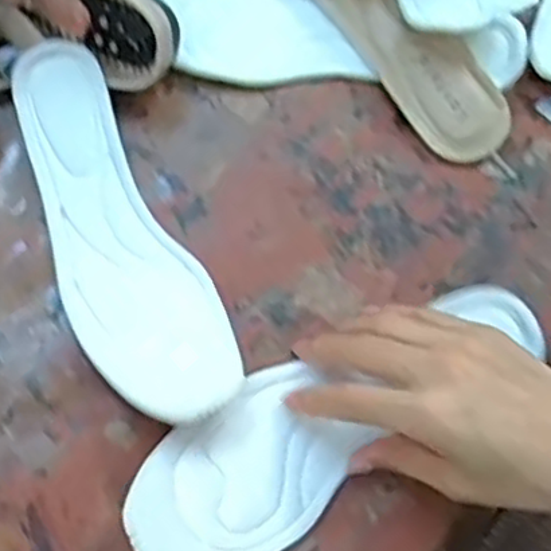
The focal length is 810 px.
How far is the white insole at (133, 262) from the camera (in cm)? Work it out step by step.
Edge pixels: (19, 53), (201, 418)
Real size ≈ 22.9 cm
Apparent size = sqrt((201 - 19)^2 + (418 - 53)^2) = 408 px
Depth = focal length * real size / apparent size = 810 * 22.9 / 408 = 45.5 cm
